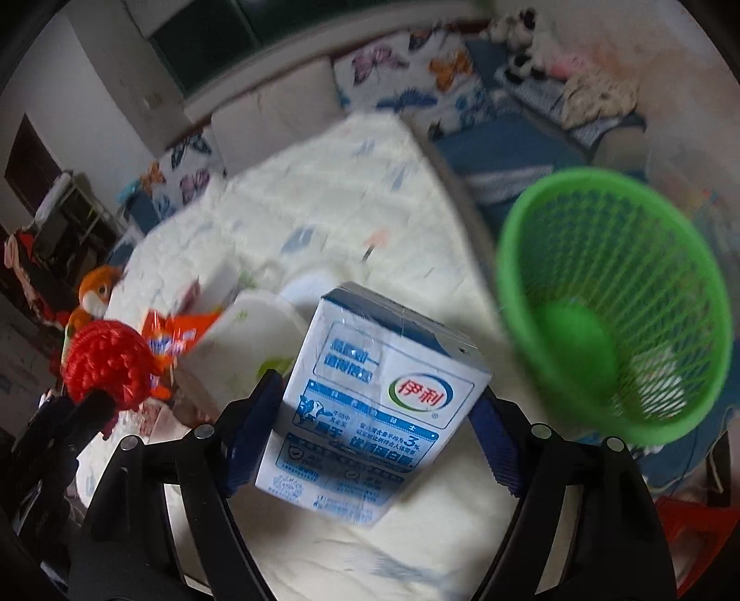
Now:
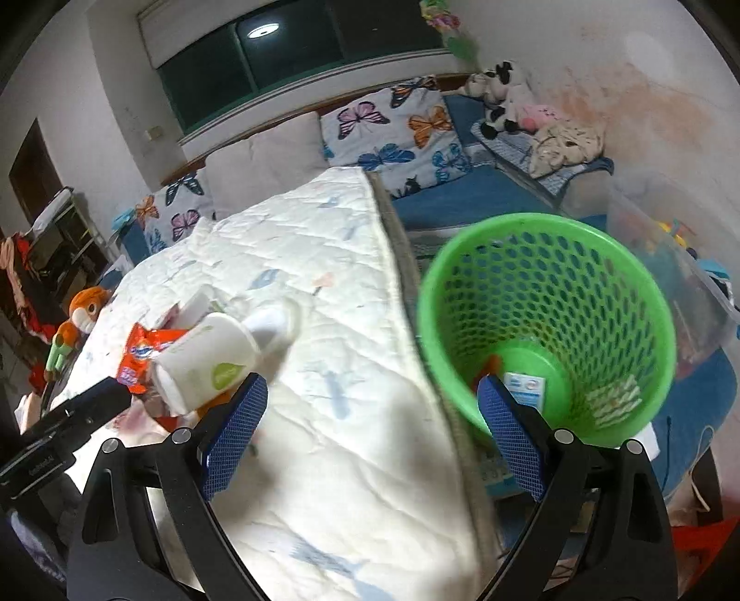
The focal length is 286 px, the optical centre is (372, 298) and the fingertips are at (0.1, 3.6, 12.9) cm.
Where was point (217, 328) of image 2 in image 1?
[252, 314]
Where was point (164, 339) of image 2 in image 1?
[186, 328]
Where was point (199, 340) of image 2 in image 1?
[231, 332]
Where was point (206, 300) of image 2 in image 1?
[231, 274]
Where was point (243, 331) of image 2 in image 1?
[285, 312]
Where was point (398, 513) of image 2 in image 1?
[486, 517]
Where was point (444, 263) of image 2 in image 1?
[519, 220]
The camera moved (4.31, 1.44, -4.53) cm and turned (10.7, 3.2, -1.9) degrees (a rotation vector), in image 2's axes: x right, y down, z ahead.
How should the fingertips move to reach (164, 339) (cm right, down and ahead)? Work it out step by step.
Same point in image 1: (186, 328)
Lens distortion: too large to triangulate
Estimated depth ≈ 23.7 cm
Right of the camera ≈ -21.6 cm
Down from the camera ≈ 4.3 cm
From the fingertips = (right, down, depth) - fingertips = (-21.6, 4.3, 23.7) - (0.1, 3.6, 12.9) = (-21.7, 0.7, 10.8) cm
Between the fingers? no
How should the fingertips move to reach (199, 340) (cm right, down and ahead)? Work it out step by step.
Same point in image 1: (231, 332)
Lens distortion: too large to triangulate
Estimated depth ≈ 19.7 cm
Right of the camera ≈ -13.9 cm
Down from the camera ≈ 3.4 cm
From the fingertips = (right, down, depth) - fingertips = (-13.9, 3.4, 19.7) - (0.1, 3.6, 12.9) = (-14.0, -0.2, 6.8) cm
Between the fingers? no
